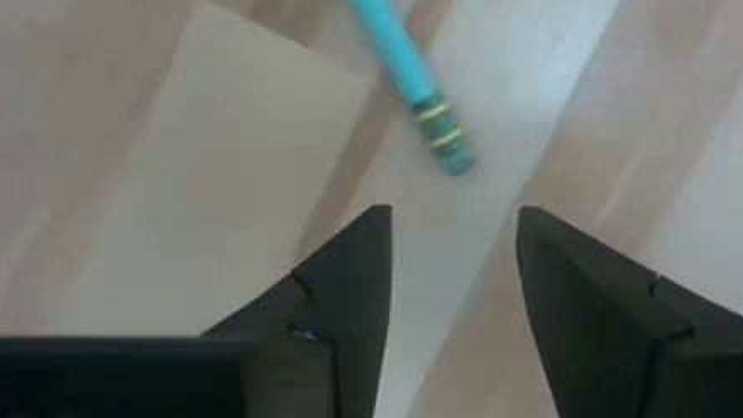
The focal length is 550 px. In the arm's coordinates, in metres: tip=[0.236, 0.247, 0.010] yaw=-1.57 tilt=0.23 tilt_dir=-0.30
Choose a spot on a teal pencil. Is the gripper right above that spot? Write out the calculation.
Teal pencil: pixel (361, 0)
Where the gripper would land: (441, 194)
Gap right in the picture: about -0.019 m
Gap up in the picture: about 0.045 m
Picture right, in the arm's axes = (cos(yaw), sin(yaw)) = (cos(-1.57), sin(-1.57)) = (0.001, -1.000)
Picture up, in the arm's axes = (-sin(yaw), cos(yaw)) = (1.000, 0.001)
Move = gap right * picture right + gap up * picture up = -0.019 * (0.001, -1.000) + 0.045 * (1.000, 0.001) = (0.045, 0.019) m
Goal = tip + move = (0.236, 0.247) + (0.045, 0.019) = (0.281, 0.266) m
Distance to move = sqrt(0.045^2 + 0.019^2) = 0.049 m
Lined up (within 0.02 m)? 0.049 >= 0.02, so no
